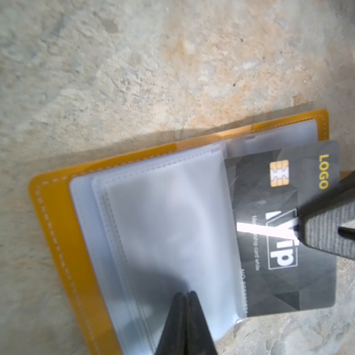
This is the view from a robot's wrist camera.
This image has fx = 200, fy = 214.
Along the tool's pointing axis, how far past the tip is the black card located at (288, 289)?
0.011 meters from the fingertips.
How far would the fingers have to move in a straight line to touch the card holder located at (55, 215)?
Roughly 0.067 meters.
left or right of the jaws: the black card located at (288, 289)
I'd say right.
